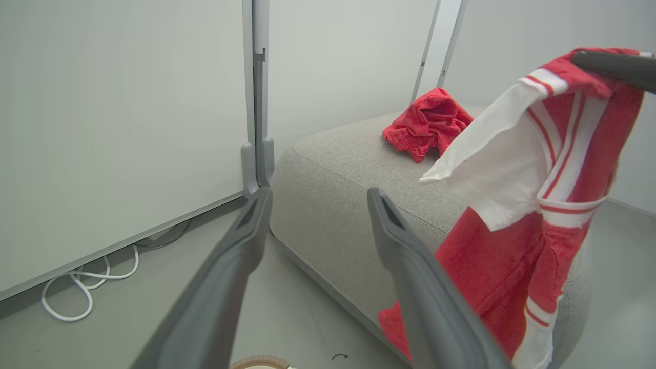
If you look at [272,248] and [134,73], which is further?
[272,248]

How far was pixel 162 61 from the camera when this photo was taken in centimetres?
51.0

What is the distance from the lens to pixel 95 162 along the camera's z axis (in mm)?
489

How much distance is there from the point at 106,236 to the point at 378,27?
3.640 feet

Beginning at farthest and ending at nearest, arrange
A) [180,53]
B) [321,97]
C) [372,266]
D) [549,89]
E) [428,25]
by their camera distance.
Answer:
1. [428,25]
2. [321,97]
3. [180,53]
4. [372,266]
5. [549,89]

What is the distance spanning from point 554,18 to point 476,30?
0.987ft

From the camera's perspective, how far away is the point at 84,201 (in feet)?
1.63

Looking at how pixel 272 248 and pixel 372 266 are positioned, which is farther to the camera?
pixel 272 248

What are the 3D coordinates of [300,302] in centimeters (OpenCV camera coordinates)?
(-6.4, 29.6, 58.4)

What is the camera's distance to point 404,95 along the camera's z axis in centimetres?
141.6

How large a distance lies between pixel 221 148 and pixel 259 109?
16.0 centimetres

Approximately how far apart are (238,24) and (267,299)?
0.66 meters

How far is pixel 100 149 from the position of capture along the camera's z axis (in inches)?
19.19

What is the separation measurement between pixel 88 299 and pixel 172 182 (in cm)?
31.2

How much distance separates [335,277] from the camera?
18.65 inches

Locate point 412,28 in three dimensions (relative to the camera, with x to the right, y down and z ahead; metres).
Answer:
(0.409, -0.706, 1.184)

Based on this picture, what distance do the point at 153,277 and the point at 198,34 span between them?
0.58 meters

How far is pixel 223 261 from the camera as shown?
2.72 inches

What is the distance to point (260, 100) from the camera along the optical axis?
2.397 ft

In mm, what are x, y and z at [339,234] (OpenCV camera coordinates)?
(20, 102, 436)

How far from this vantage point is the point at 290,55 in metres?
0.74

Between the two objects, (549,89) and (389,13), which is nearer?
(549,89)

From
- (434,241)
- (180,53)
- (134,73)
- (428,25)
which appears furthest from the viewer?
(428,25)
